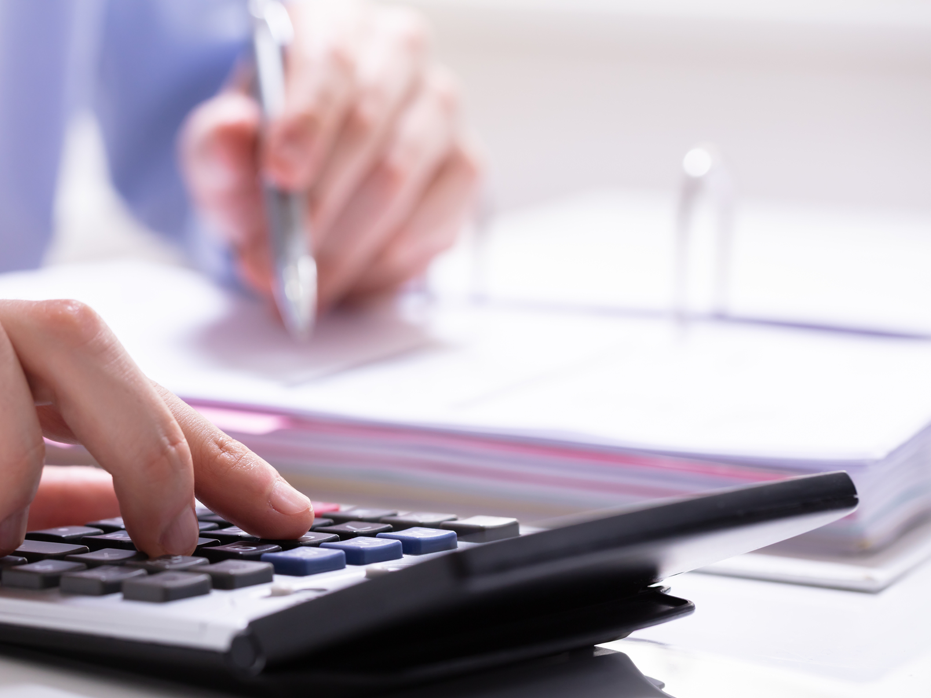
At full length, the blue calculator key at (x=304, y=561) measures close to 17 mm.
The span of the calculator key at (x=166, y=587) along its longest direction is 16 mm.
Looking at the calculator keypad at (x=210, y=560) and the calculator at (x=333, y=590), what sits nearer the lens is the calculator.
